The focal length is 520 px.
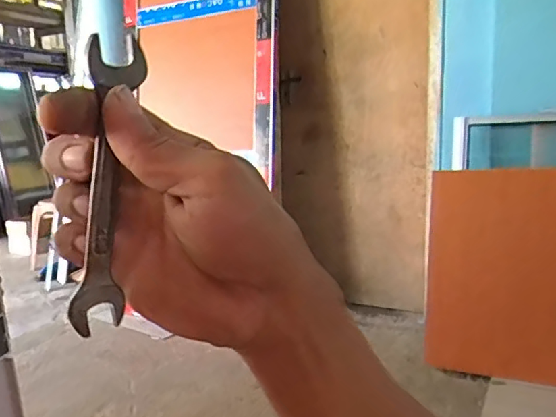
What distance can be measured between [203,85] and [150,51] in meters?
0.314

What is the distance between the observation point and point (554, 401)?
4.998 feet

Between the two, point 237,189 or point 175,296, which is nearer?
point 237,189

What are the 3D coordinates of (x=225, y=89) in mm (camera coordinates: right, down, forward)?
(-225, -506, 2208)

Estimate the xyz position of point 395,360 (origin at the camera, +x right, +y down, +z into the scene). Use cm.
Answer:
(44.8, 58.3, 199.2)

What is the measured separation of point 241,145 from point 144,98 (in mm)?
514

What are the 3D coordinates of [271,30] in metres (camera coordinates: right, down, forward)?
(-0.025, -0.702, 2.054)

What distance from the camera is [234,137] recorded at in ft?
7.334

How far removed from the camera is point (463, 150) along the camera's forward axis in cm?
203.1

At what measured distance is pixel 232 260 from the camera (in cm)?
22.5

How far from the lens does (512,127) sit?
6.500ft

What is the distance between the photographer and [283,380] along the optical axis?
0.865ft

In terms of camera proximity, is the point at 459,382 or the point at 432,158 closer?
the point at 459,382

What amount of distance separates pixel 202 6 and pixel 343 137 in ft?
2.671

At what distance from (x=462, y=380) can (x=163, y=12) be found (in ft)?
6.209

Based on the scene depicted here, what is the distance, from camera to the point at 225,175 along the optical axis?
0.714 ft

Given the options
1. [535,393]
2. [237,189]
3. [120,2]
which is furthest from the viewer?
[120,2]

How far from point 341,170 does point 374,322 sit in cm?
68.3

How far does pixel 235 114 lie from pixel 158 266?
1.997m

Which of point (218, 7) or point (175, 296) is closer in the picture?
point (175, 296)

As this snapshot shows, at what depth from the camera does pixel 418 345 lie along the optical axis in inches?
79.11

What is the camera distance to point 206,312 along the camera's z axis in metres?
0.235

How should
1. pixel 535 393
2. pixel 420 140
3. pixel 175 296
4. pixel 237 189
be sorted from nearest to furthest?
pixel 237 189, pixel 175 296, pixel 535 393, pixel 420 140
